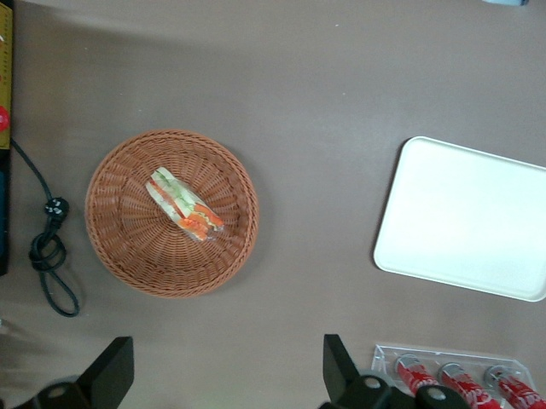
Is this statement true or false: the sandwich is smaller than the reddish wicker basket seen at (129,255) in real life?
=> true
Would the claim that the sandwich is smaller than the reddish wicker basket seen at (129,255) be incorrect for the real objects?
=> no
